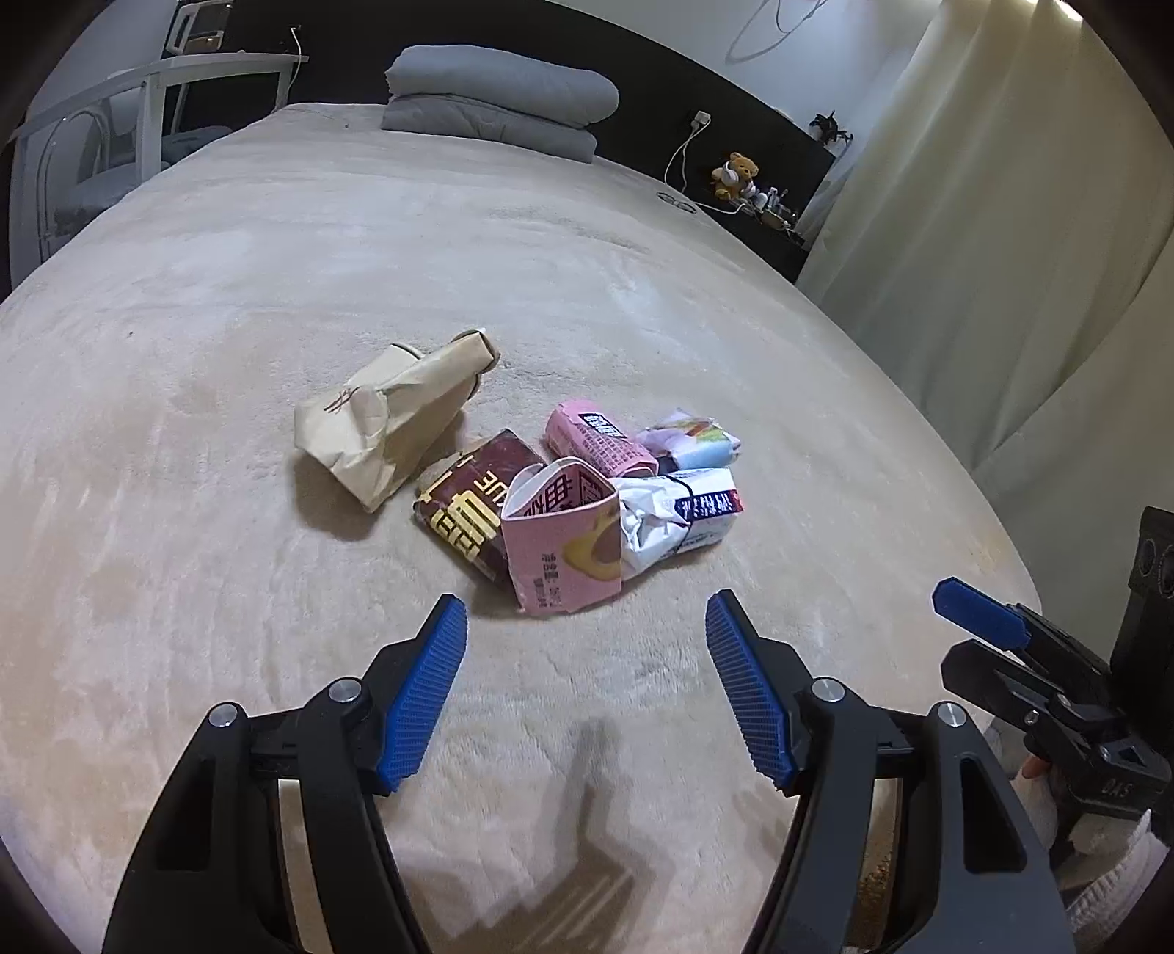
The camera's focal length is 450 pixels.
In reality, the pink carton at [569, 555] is 3.9 cm wide.
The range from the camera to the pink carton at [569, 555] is 15.6 cm.
